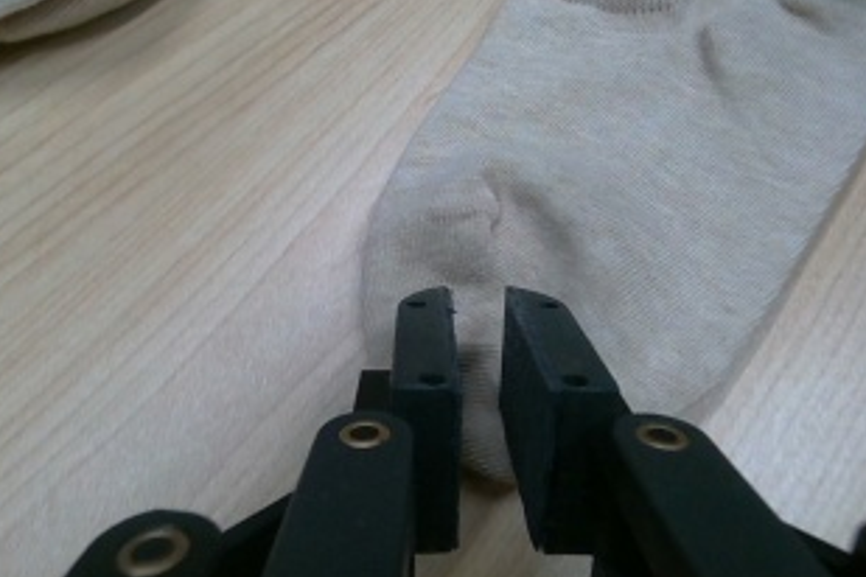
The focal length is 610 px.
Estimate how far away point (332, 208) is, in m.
0.131
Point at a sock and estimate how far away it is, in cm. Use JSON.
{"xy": [634, 152], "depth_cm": 13.4}
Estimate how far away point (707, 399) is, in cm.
11.3
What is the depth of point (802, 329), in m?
0.120
